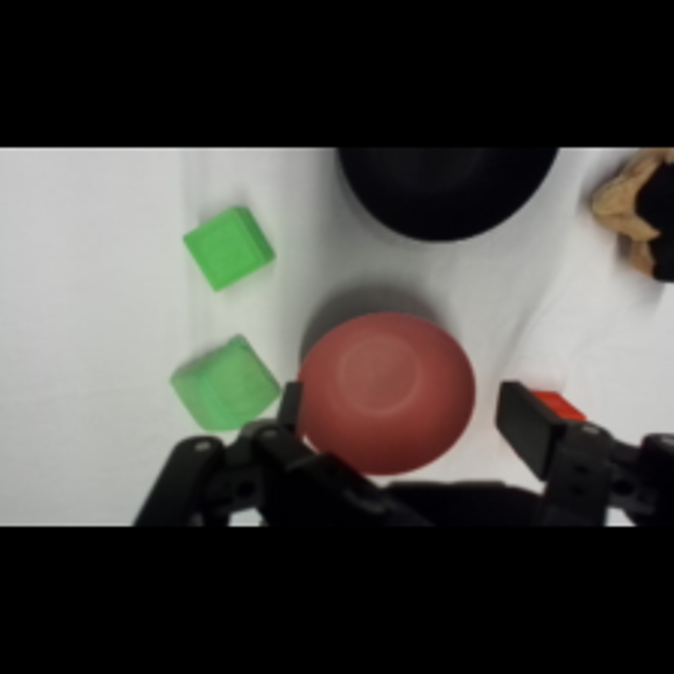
camera-to-red bowl at 389,392 distance (mm):
409
straight-line distance the red bowl at 389,392 to the surface at 269,314 (mm):
159
line length the surface at 151,326 to the surface at 64,473 (mm):
235
spatial distance the surface at 19,206 to the surface at 130,443 (mm):
276
